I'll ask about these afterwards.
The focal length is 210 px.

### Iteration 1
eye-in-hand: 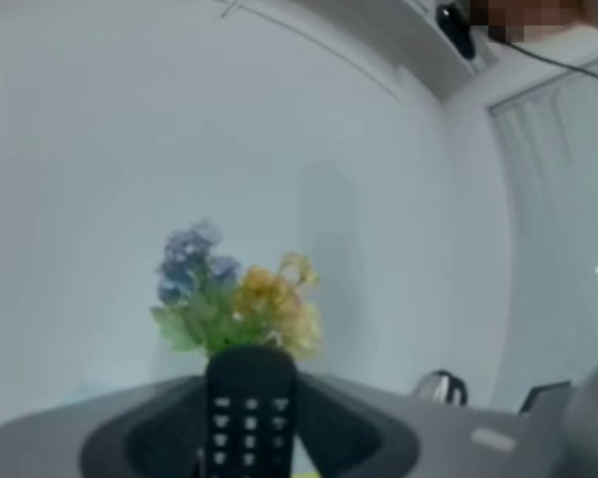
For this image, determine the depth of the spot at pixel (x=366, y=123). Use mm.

827 millimetres

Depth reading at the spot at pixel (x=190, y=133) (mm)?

484 millimetres


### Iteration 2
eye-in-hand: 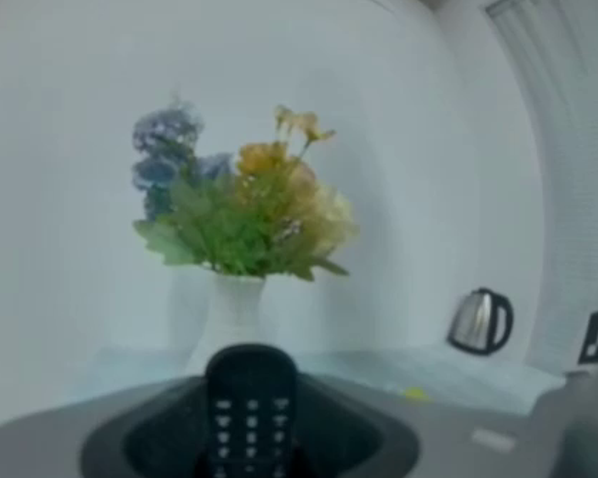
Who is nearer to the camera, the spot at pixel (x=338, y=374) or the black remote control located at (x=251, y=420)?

the black remote control located at (x=251, y=420)

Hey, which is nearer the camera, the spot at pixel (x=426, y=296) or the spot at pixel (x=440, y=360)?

the spot at pixel (x=440, y=360)

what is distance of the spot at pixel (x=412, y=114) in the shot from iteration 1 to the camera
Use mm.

1054 millimetres

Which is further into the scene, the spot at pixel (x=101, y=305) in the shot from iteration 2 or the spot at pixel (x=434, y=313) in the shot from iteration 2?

the spot at pixel (x=434, y=313) in the shot from iteration 2

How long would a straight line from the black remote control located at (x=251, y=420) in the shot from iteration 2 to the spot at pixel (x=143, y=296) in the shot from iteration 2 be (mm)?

383 millimetres

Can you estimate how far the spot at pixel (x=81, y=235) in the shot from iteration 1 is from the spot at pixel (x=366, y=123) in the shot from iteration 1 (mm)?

992 millimetres

